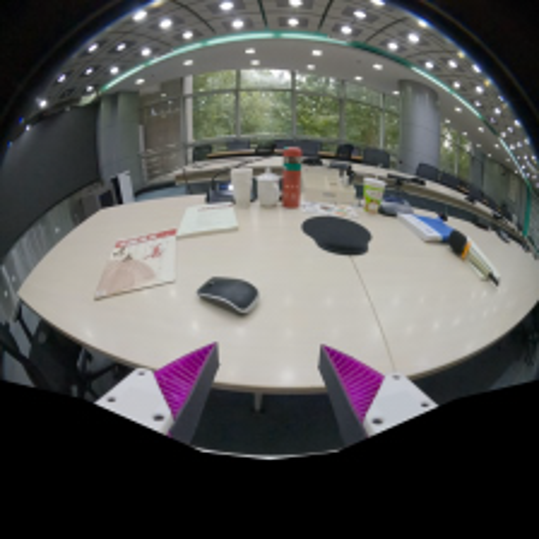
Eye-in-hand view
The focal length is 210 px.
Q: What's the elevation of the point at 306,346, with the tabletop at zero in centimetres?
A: The point at 306,346 is 0.0 cm above the tabletop.
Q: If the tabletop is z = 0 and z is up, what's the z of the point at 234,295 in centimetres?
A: The point at 234,295 is 2.2 cm above the tabletop.
